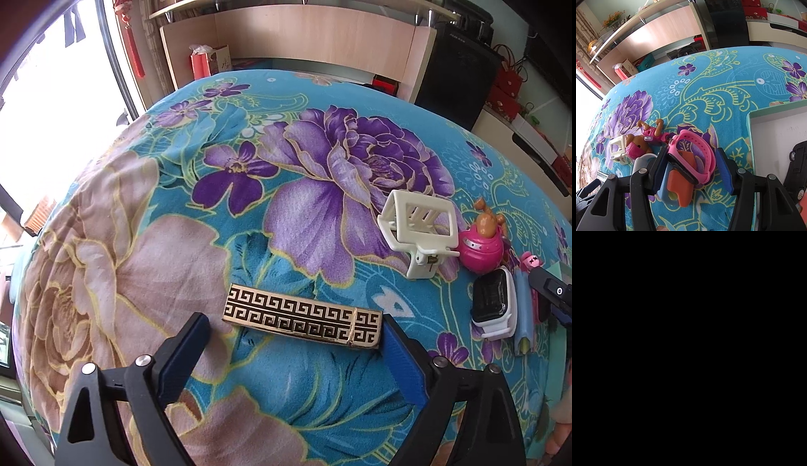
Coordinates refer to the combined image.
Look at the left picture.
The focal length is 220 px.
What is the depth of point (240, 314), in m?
0.106
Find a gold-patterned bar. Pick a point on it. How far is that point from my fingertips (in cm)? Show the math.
Where the fingertips would meet: at (290, 310), depth ≈ 13.1 cm
Gold-patterned bar: at (304, 321), depth ≈ 10.5 cm
Ahead = object depth - fingertip depth = 10.5 - 13.1 = -2.6 cm
Right of the fingertips ≈ 0.7 cm
Down from the fingertips ≈ -0.1 cm
Straight-line distance = √(ahead² + right² + down²) = √((-2.6)² + 0.7² + (-0.1)²) = 2.7 cm
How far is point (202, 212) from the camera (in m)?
0.143
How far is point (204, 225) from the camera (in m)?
0.138
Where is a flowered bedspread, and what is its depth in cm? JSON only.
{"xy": [143, 251], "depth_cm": 12.7}
